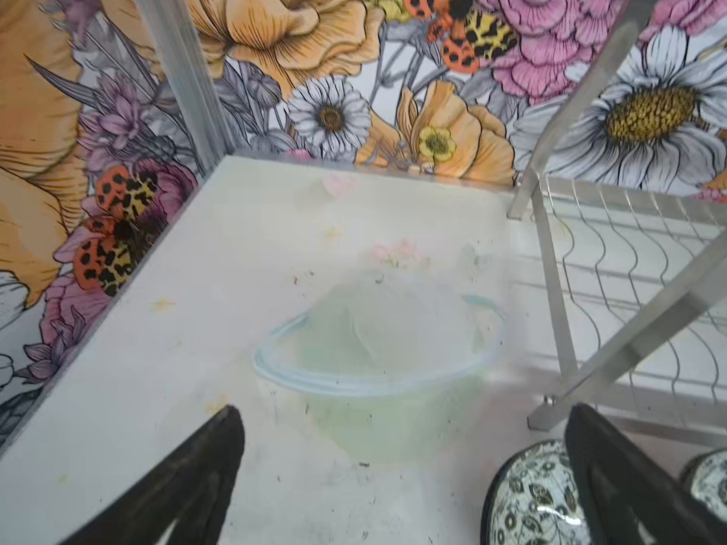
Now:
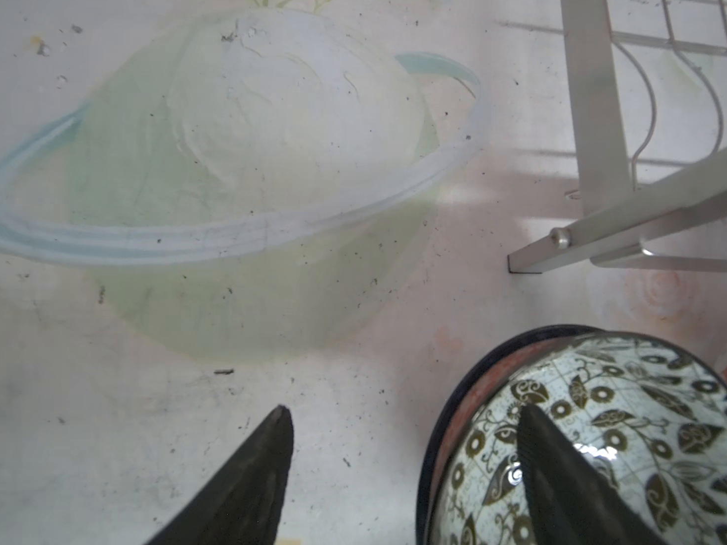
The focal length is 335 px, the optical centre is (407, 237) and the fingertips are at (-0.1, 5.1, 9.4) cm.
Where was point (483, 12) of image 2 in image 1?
[507, 276]
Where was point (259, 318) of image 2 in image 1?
[384, 435]
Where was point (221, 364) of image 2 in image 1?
[363, 459]
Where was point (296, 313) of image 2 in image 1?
[405, 435]
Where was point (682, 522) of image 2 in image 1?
out of view
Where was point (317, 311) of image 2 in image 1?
[416, 436]
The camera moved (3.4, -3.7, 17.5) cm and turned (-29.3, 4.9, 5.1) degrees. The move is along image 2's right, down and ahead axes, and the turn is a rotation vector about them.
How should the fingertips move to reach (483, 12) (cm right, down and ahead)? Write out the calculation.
In image 1: (507, 276)
Lens distortion: small, but non-square pixels can throw off triangulation
Depth by eye ≈ 22.4 cm
Right of the camera ≈ 5.1 cm
Down from the camera ≈ -14.0 cm
From the fingertips = (right, down, depth) − fingertips = (5.1, -14.0, 22.4) − (-0.1, 5.1, 9.4) = (5.2, -19.1, 13.0) cm
Between the fingers? no
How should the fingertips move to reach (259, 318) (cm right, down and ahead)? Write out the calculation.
In image 1: (384, 435)
Lens distortion: small
Without the rotation = (384, 435) rotated by (29.3, -4.9, -5.1) degrees = (368, 247)
Parallax in x = 368 − 259 = 109 px
Pixels from centre = 368 − 407 = -39 px
Depth = (focal length × move right − pixels from centre × move ahead) / parallax = (335 × 3.4 − (-39) × 17.5) / 109 = (1139 − (-682.5)) / 109 = 1821.5 / 109 = 16.7 cm
Right of the camera ≈ -7.4 cm
Down from the camera ≈ 3.8 cm
From the fingertips = (right, down, depth) − fingertips = (-7.4, 3.8, 16.7) − (-0.1, 5.1, 9.4) = (-7.3, -1.3, 7.3) cm
Between the fingers? no
